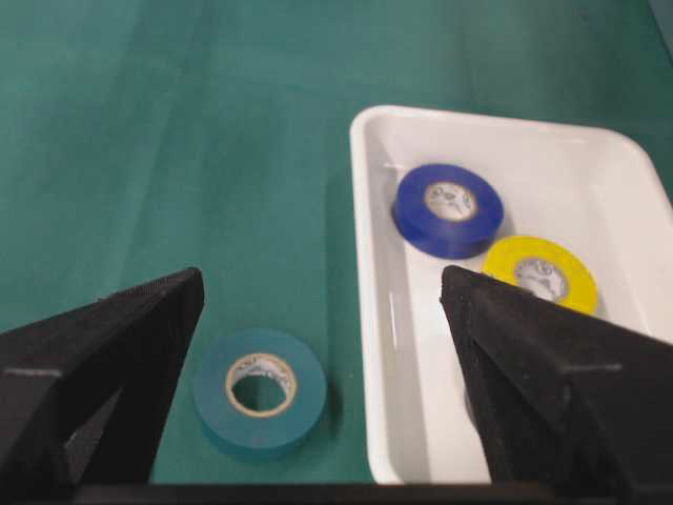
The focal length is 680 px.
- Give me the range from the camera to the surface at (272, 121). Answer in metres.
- 0.515 m
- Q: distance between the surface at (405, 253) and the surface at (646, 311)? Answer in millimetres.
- 164 mm
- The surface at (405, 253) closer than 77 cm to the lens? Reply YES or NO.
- YES
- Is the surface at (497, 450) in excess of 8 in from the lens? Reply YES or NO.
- NO
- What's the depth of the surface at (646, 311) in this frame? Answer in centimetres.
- 45.1 cm
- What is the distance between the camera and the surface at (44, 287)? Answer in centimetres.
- 39.6 cm
